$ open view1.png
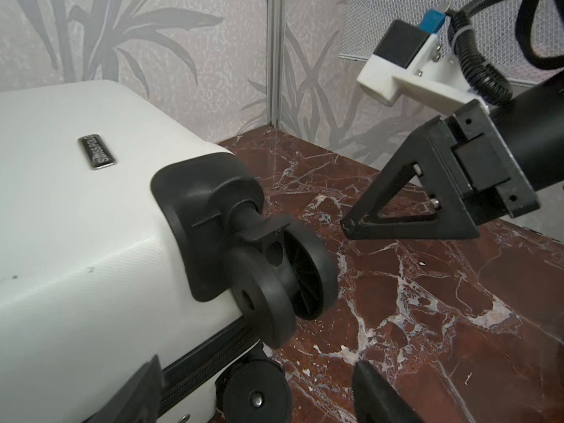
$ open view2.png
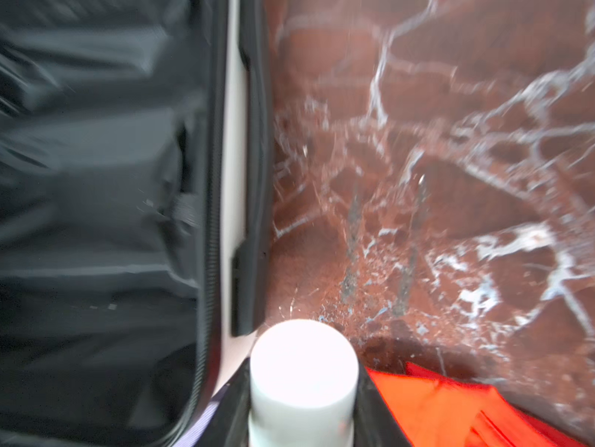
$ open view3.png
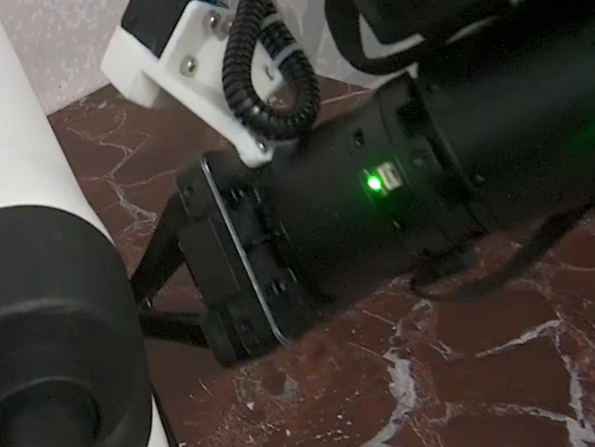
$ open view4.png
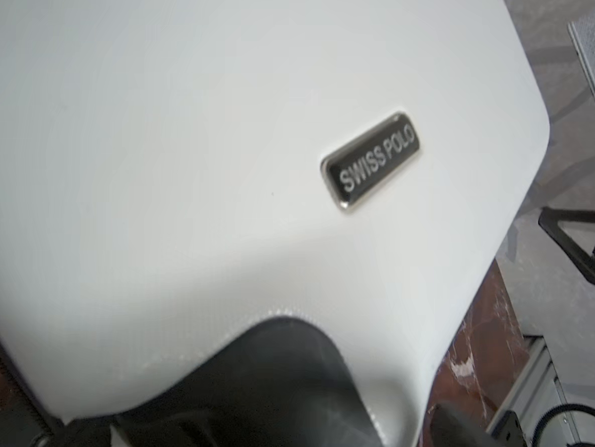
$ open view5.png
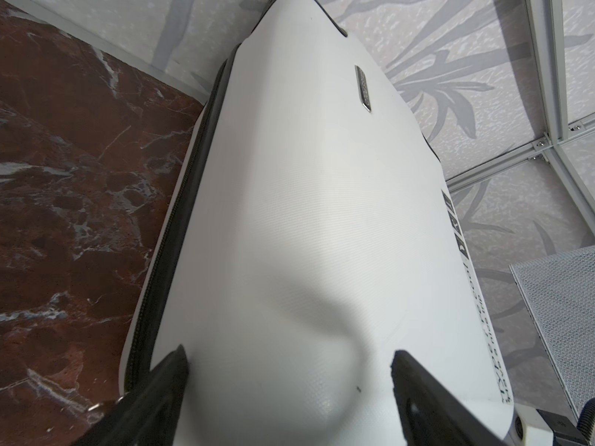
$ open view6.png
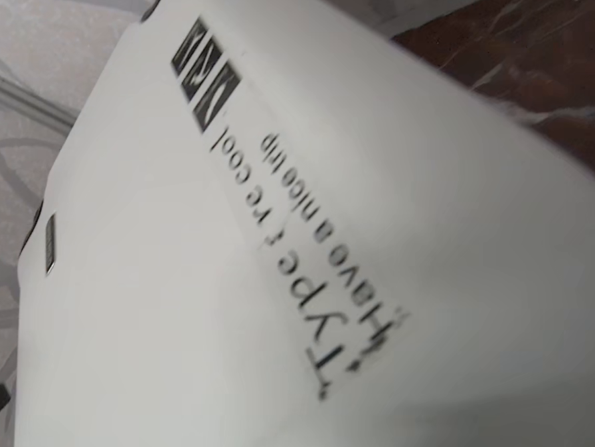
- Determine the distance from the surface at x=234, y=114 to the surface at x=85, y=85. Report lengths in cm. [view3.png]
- 55 centimetres
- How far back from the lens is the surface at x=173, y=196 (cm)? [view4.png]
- 8 centimetres
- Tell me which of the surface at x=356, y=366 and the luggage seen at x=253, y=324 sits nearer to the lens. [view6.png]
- the surface at x=356, y=366
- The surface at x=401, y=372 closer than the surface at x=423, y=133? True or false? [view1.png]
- false
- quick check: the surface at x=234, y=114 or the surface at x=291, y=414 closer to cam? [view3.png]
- the surface at x=234, y=114
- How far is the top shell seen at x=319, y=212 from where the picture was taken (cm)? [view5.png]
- 12 centimetres
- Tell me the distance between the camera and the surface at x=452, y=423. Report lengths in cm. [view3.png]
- 36 centimetres
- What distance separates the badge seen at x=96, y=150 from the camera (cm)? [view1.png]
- 18 centimetres
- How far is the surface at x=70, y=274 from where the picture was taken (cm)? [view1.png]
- 10 centimetres
